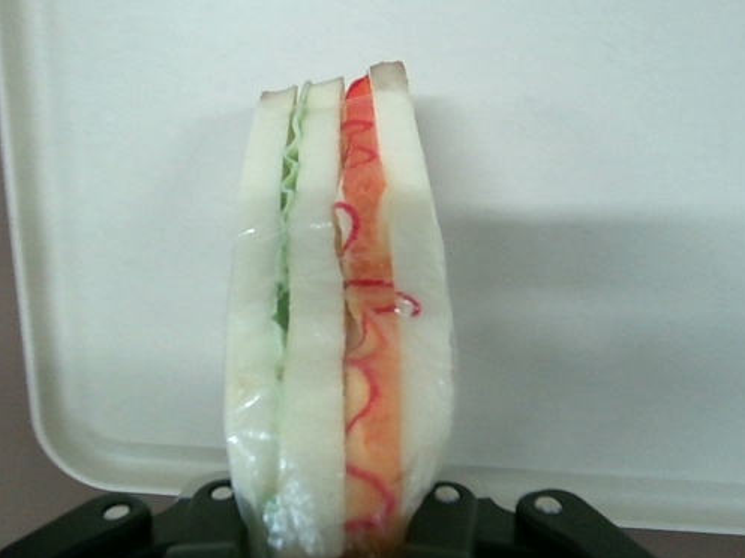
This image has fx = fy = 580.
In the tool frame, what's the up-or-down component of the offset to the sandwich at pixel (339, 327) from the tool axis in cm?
Up: 4.5 cm.

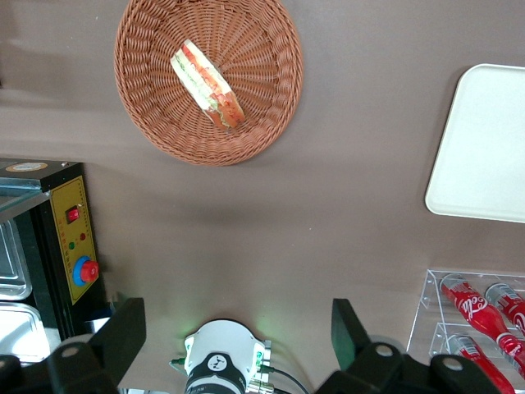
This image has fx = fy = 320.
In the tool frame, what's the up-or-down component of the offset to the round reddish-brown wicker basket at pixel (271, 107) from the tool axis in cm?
Up: 14.6 cm.

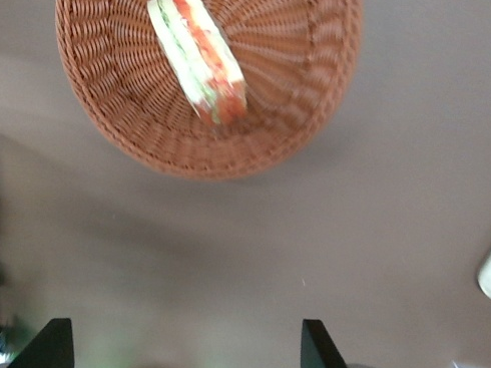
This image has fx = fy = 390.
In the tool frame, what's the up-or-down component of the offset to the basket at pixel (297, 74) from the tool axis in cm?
Up: 14.2 cm.

